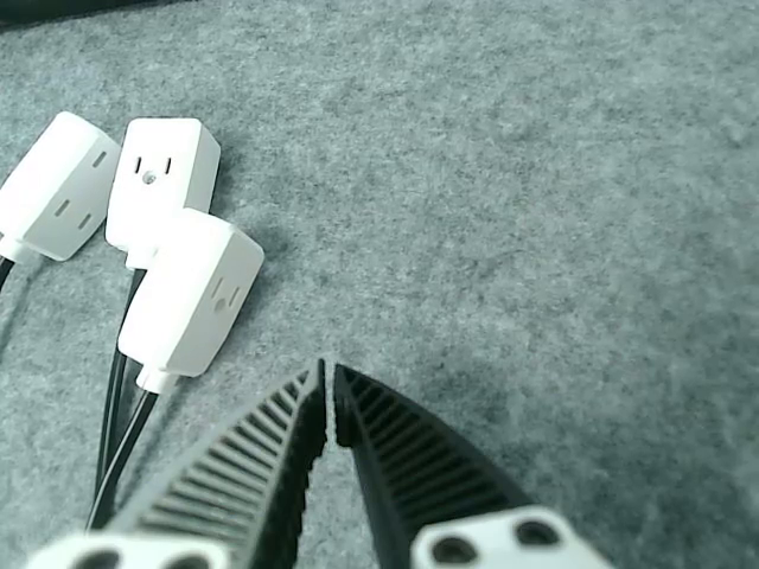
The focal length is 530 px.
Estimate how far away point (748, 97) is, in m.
0.185
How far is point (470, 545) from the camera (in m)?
0.072
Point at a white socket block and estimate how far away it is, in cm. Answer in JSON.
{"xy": [167, 168], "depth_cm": 19.0}
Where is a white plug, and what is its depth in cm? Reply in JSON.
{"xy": [191, 295], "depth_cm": 16.0}
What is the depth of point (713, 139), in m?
0.181
